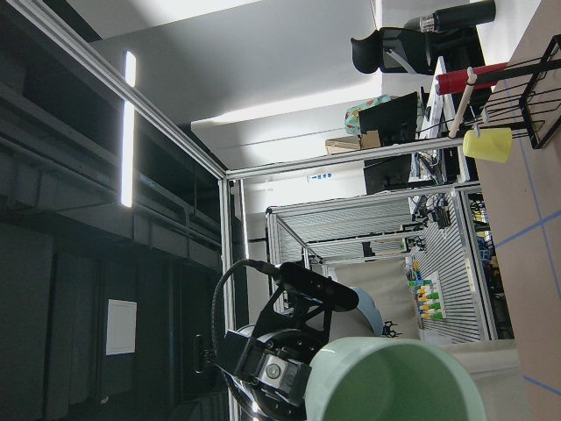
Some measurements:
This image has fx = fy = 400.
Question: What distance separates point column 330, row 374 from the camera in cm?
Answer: The camera is 20.7 cm from point column 330, row 374.

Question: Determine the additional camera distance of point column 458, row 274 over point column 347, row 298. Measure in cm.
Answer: About 168.9 cm.

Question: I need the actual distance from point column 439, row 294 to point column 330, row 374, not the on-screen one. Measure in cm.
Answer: It comes to 265.4 cm.

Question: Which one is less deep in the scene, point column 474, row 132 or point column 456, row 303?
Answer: Point column 474, row 132 is in front.

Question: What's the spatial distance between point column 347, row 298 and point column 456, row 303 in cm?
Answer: 211.4 cm

